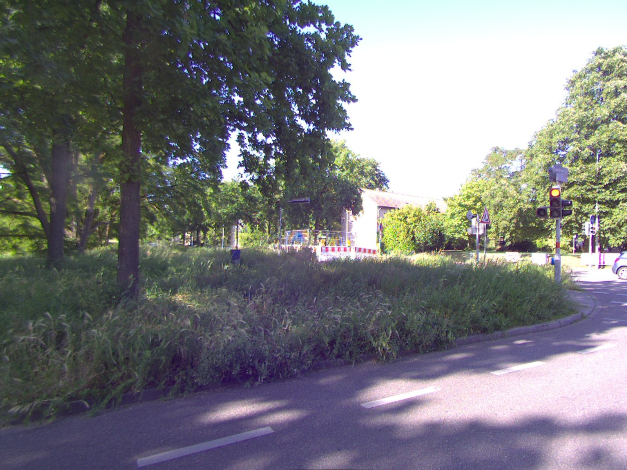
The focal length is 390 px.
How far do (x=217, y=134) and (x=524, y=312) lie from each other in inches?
249

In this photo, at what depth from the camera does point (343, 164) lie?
1258 inches

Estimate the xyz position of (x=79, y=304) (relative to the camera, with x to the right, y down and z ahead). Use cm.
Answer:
(-340, 97, 581)

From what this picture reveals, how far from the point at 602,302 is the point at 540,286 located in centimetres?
329

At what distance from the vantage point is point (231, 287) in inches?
272

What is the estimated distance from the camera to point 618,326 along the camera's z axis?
6901 millimetres

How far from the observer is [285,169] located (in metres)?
7.48

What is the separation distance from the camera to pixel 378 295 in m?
7.07

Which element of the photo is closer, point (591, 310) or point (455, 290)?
point (455, 290)

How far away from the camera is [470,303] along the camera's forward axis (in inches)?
247

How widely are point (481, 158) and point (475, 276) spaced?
58.5m

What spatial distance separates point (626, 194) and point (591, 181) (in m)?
3.43

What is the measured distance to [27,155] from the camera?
60.7 ft

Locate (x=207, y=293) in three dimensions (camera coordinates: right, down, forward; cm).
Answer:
(-190, 101, 702)

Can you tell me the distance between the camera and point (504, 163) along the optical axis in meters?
52.3

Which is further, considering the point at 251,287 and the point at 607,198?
the point at 607,198

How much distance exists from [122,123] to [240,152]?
2.53 m

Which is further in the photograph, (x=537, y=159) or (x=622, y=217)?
(x=537, y=159)

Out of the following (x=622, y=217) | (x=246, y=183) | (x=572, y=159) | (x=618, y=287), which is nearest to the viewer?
(x=246, y=183)

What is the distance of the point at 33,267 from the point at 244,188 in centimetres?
782

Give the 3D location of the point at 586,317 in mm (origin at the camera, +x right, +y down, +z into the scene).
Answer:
(5792, 1695, 7889)

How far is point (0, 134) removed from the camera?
636 inches

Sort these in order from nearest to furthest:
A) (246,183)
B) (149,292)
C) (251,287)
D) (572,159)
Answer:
(149,292) → (251,287) → (246,183) → (572,159)
